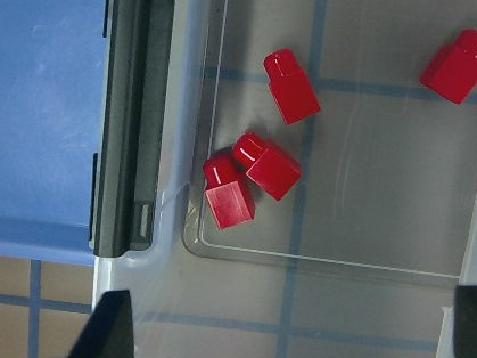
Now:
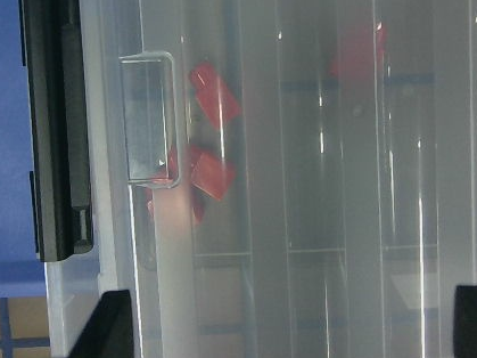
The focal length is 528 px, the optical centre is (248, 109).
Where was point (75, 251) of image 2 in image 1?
[131, 247]
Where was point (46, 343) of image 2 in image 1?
[73, 309]
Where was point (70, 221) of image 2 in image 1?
[130, 215]
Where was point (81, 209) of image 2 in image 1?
[144, 203]
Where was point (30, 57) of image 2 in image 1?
[114, 28]
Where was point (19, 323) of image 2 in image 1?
[50, 286]
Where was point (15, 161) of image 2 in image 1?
[68, 120]
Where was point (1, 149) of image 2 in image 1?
[55, 106]
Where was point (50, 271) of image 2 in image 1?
[102, 266]
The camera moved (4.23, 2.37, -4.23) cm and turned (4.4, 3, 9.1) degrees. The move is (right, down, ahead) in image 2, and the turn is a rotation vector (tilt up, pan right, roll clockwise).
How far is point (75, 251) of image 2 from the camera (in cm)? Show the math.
Same point in image 1: (131, 247)
Lens distortion: small
With the camera's turn undone = (131, 247) rotated by (-4.4, -3, -9.1) degrees = (126, 313)
Disparity in y = 313 - 251 = 62 px
Pixels from centre = 313 - 109 = 204 px
Depth = (focal length * move down - pixels from centre * move ahead) / disparity = (528 * 2.37 - 204 * (-4.23)) / 62 = (1251.36 - (-862.92)) / 62 = 2114.28 / 62 = 34.1 cm
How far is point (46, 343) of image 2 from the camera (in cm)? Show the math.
Same point in image 1: (73, 309)
Lens distortion: small
With the camera's turn undone = (73, 309) rotated by (-4.4, -3, -9.1) degrees = (74, 390)
Disparity in y = 390 - 343 = 47 px
Pixels from centre = 390 - 109 = 281 px
Depth = (focal length * move down - pixels from centre * move ahead) / disparity = (528 * 2.37 - 281 * (-4.23)) / 47 = (1251.36 - (-1188.63)) / 47 = 2439.99 / 47 = 51.9 cm
